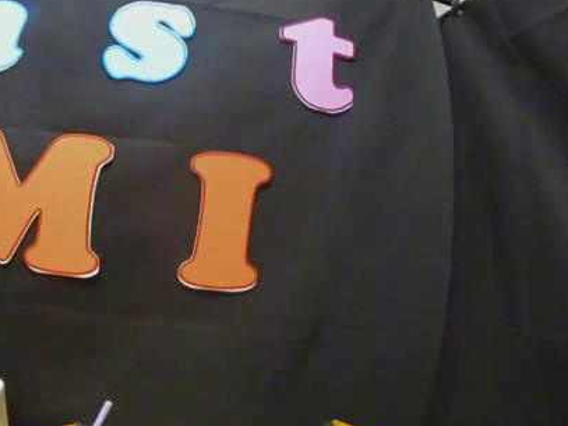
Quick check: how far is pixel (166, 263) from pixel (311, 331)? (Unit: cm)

Approximately 31.4 centimetres.

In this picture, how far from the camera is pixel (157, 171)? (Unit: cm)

Approximately 82.4 centimetres.

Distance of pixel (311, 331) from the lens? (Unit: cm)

Approximately 85.2 centimetres.

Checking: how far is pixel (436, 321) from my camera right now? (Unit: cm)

Approximately 91.6 centimetres.

